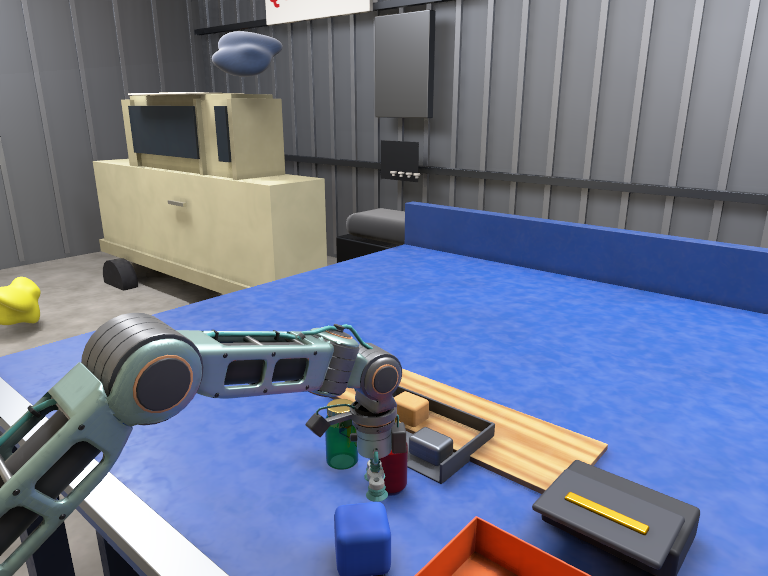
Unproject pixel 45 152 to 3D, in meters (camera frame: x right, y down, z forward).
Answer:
(-3.526, -1.412, 5.945)

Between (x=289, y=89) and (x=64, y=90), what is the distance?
91.63 inches

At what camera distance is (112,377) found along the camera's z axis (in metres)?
0.53

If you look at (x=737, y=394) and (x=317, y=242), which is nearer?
(x=737, y=394)

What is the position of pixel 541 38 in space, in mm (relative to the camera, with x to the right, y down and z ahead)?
(1182, -1872, 4281)

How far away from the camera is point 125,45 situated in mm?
6336

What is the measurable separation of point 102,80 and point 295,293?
534.7 cm

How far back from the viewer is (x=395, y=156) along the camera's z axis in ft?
17.05

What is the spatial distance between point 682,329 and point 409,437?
3.847 ft

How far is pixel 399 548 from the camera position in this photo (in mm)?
947

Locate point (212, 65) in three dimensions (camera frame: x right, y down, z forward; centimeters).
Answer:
(-209.1, -271.3, 695.8)

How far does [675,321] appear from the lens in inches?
76.64

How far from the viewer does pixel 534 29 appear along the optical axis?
14.107 feet

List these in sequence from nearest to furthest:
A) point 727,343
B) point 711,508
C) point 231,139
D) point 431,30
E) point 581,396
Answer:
point 711,508 → point 581,396 → point 727,343 → point 231,139 → point 431,30

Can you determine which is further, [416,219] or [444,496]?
[416,219]

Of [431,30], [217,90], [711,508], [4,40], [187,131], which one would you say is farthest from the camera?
[217,90]

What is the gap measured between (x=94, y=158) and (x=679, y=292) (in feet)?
20.18

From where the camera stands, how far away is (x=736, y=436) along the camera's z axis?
126.9cm

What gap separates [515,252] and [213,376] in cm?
215.7

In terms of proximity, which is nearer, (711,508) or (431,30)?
(711,508)

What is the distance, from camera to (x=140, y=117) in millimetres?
4667

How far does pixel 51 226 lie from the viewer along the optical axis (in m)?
6.13

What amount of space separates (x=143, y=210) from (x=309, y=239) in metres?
1.80
